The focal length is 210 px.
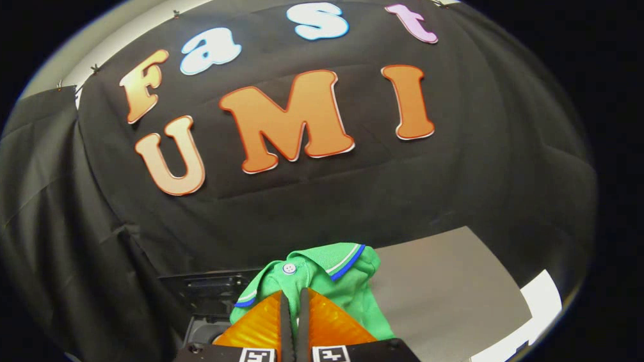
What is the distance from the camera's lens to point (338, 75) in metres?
0.565

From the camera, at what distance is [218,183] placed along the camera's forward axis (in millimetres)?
662

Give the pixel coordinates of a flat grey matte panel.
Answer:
(449, 289)

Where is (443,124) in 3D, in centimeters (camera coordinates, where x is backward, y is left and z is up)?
(-61.4, -43.8, 24.2)

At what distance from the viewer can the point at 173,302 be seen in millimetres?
701

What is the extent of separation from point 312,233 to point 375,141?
0.428 meters

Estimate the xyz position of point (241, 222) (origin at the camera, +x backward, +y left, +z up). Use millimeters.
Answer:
(-709, 299, -173)

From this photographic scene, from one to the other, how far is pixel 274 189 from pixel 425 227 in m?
0.603

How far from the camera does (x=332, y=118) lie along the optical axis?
61.0 centimetres

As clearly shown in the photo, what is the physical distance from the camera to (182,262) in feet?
2.506

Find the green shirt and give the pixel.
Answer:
(327,276)

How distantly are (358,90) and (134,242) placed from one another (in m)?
1.187

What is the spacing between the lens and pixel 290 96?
0.583m

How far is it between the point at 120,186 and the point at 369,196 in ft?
3.671

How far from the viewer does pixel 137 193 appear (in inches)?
25.86

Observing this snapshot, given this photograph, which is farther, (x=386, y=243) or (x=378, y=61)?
(x=386, y=243)

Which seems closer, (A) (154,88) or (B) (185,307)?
(A) (154,88)

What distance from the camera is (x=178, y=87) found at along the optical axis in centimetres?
54.0
